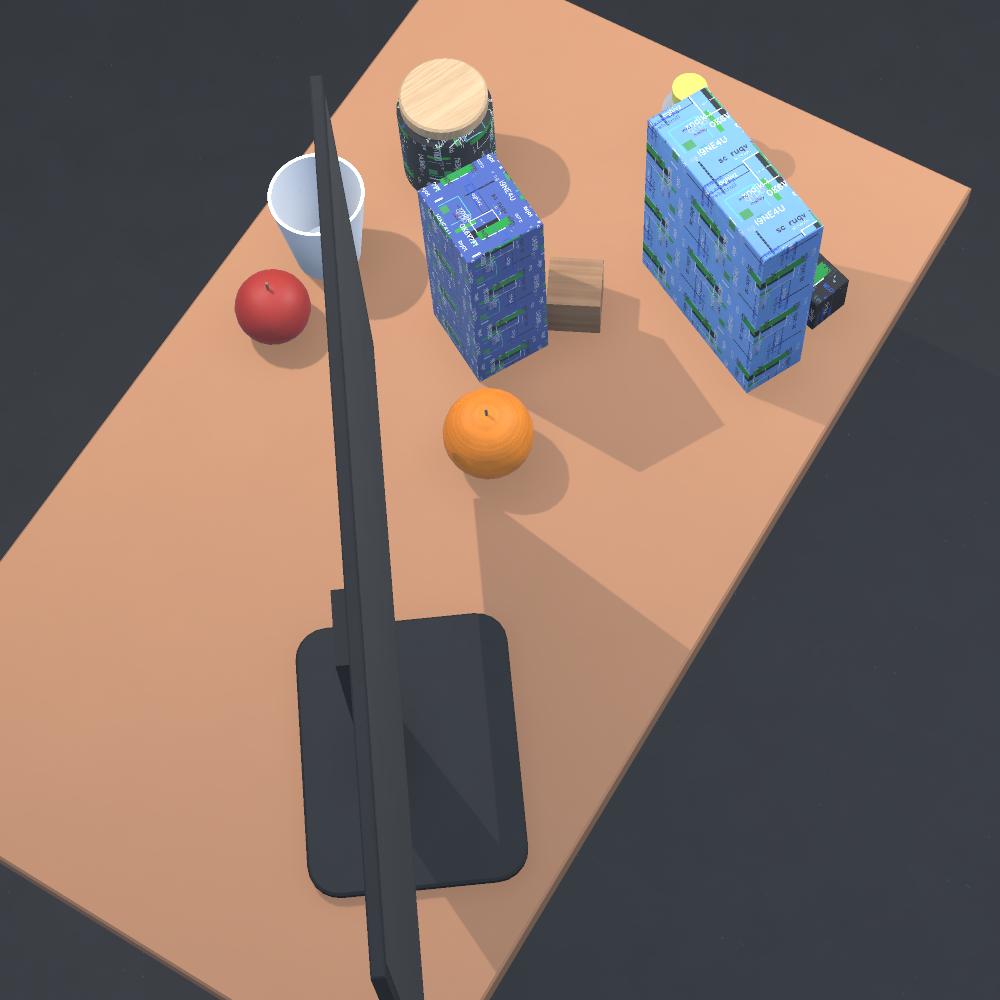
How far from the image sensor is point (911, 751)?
2.48 m

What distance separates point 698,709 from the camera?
98.95 inches

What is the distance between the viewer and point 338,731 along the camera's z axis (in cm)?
173.7

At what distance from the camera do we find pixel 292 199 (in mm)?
1891

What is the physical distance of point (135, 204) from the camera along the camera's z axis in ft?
9.27

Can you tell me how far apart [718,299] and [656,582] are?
23.5 cm

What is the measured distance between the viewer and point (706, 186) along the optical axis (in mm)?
1691

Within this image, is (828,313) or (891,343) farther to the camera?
(891,343)

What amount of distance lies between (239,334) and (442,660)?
35.3 centimetres

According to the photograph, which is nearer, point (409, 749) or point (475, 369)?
point (409, 749)

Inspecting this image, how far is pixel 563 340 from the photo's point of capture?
1.89 m

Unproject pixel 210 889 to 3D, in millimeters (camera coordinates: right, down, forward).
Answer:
(-222, 299, 1698)

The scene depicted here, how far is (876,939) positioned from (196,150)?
1.31 metres

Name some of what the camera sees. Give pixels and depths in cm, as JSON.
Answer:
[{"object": "monitor", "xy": [434, 676], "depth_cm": 175.3}]

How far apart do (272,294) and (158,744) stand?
386mm

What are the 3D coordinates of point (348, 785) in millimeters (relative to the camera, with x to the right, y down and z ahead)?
(-118, 222, 1718)

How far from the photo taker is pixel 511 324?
1816 millimetres

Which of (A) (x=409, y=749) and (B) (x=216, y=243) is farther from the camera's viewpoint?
(B) (x=216, y=243)
